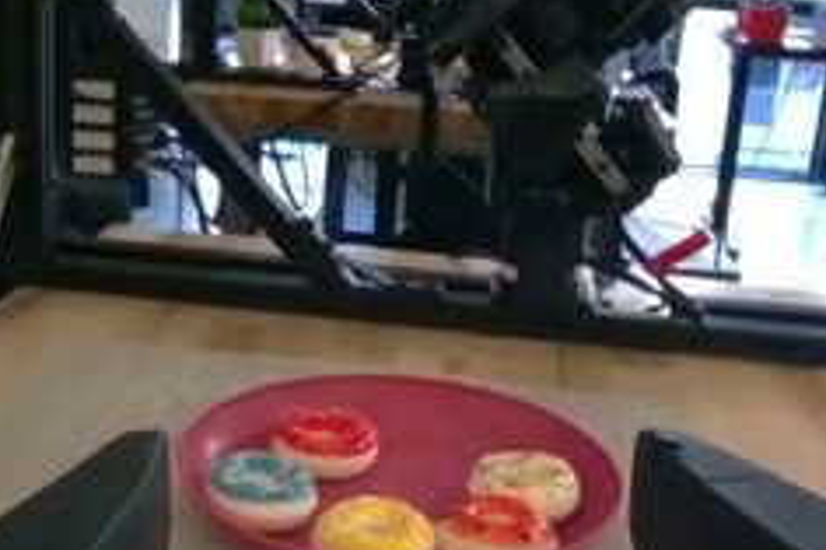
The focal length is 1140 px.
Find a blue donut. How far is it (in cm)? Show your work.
Position in the image: (257, 478)
Endpoints: (211, 478), (313, 478)
Size in pixels = 313 - 211 = 102 px
True size ~ 4.6 cm
Depth = focal length * true size / size in pixels = 1140 * 4.6 / 102 = 51.4 cm
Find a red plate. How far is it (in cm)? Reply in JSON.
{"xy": [442, 422], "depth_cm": 59.0}
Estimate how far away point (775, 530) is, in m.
0.082
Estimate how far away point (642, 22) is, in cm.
59.4
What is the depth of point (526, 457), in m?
0.533
